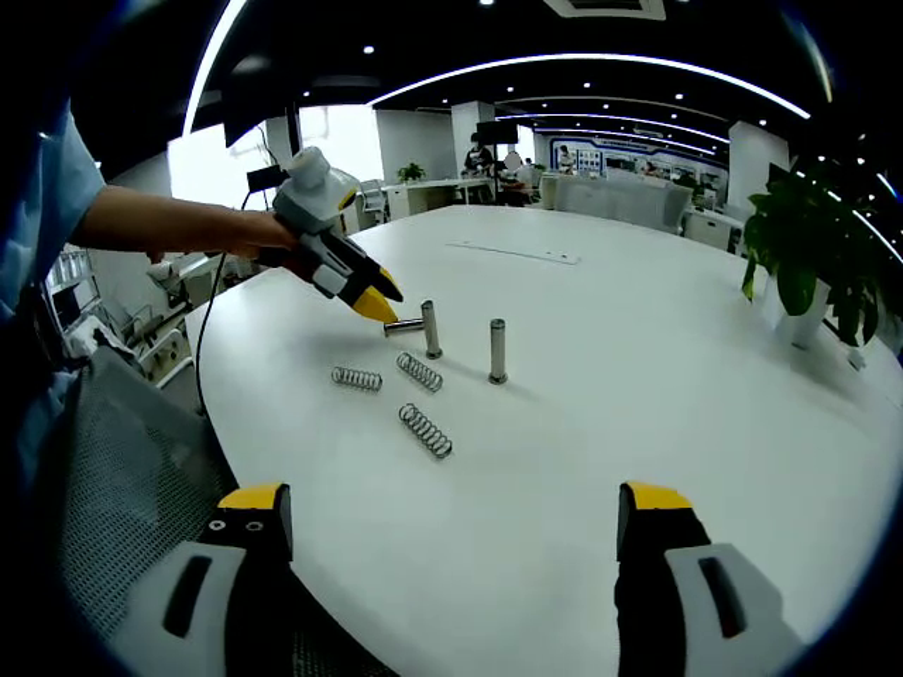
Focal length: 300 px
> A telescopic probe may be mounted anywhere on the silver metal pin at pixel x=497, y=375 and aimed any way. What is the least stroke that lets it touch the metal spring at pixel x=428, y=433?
~7.0 centimetres.
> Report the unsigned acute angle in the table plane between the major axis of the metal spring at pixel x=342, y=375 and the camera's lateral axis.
~18°.
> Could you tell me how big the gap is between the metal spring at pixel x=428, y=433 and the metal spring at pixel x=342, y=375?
~3.7 centimetres.
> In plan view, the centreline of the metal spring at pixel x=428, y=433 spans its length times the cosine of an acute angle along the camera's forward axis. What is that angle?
~34°.
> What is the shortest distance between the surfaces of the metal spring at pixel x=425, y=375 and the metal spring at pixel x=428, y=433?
~2.8 centimetres.
